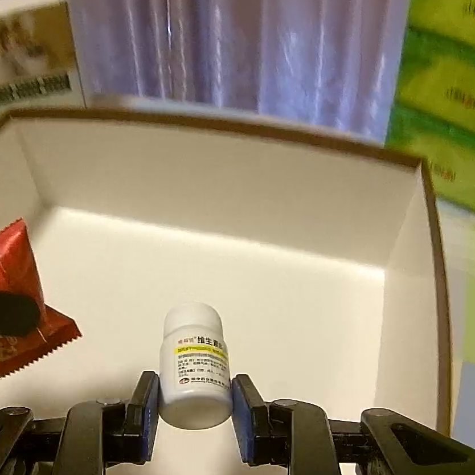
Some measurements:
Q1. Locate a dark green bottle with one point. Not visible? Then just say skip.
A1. skip

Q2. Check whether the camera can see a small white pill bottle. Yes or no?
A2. Yes.

